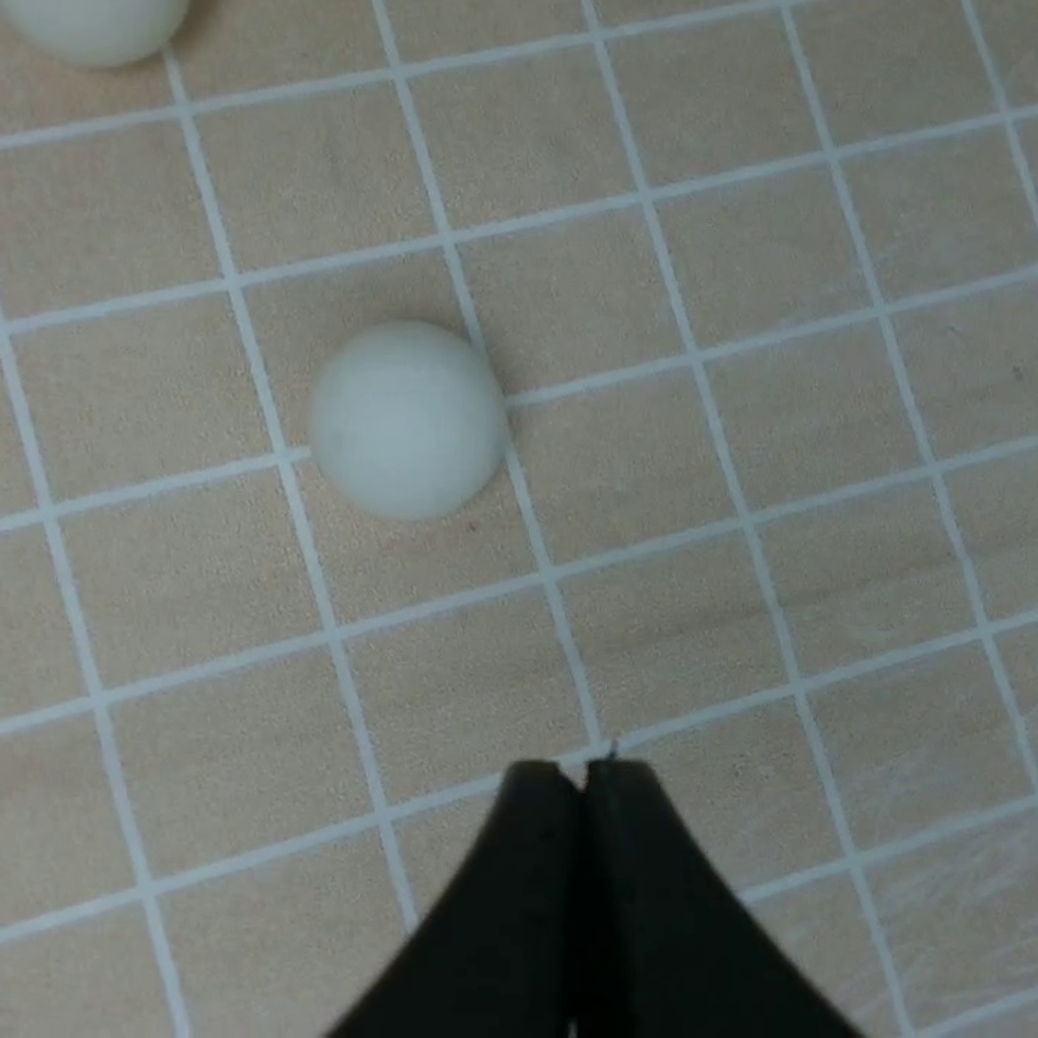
The white ball at column 407, row 413 is roughly 38 mm across.
From the viewpoint of this photo, the white ball at column 407, row 413 is 249 mm away.
